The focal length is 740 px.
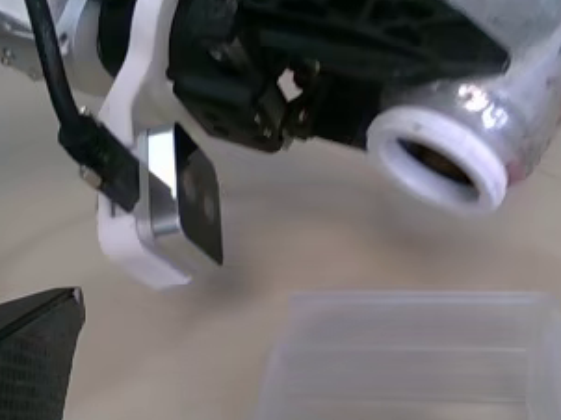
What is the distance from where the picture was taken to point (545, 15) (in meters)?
0.23

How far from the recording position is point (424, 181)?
24.3cm

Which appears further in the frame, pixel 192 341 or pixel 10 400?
pixel 192 341

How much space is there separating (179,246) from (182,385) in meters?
0.09

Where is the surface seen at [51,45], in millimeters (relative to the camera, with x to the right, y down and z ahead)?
(-69, -49, 223)

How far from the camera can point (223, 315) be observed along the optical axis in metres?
0.35

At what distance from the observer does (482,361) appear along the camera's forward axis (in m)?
0.30

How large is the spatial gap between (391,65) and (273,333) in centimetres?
15.1

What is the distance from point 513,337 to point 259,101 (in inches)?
5.86

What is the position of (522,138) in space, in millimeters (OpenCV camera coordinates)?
(73, -22, 223)

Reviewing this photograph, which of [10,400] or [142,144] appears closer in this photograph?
[10,400]

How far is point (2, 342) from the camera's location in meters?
0.07

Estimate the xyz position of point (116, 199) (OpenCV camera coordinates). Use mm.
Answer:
(-51, -3, 230)

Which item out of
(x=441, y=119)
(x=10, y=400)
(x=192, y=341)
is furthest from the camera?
(x=192, y=341)

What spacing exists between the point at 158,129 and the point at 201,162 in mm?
22

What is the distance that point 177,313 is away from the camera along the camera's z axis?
0.35 meters

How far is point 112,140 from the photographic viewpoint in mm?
225

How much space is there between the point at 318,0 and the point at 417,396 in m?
0.16

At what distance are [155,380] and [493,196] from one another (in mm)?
166

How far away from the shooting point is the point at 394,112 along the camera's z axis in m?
0.23

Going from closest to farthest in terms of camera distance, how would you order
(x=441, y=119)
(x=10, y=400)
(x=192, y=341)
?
(x=10, y=400) → (x=441, y=119) → (x=192, y=341)

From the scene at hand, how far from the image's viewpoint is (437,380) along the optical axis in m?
0.29
